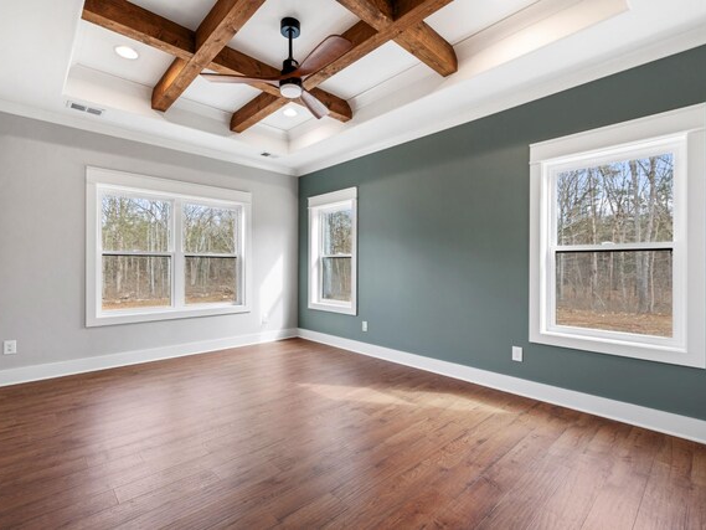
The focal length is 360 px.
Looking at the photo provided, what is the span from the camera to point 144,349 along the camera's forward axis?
4.27m

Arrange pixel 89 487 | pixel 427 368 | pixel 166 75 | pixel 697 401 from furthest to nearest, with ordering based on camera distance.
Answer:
pixel 427 368
pixel 166 75
pixel 697 401
pixel 89 487

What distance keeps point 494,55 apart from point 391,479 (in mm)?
3159

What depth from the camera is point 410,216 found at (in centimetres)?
434

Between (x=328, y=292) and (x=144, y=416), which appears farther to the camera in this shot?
(x=328, y=292)

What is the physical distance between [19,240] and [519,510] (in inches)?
182

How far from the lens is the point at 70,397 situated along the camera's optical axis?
3.10 metres

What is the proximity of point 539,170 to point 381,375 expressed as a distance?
2.49m

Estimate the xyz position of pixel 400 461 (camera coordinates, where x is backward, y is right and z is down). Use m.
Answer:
(-2.22, 0.28, 1.18)

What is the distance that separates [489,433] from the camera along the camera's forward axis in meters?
2.61

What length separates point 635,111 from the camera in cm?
281

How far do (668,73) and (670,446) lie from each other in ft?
8.40

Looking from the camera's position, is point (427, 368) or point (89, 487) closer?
point (89, 487)

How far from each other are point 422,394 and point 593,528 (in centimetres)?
173

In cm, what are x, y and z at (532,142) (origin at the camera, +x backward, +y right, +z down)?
(-332, 160, -110)

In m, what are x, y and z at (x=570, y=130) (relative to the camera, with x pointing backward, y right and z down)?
(-3.11, 1.81, -1.12)

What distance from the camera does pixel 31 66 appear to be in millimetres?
2829

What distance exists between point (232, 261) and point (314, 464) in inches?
144

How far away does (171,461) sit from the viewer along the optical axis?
7.05ft

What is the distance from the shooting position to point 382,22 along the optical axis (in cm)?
252

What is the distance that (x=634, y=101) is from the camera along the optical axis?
281 centimetres

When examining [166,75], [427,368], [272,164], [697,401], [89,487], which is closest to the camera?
[89,487]
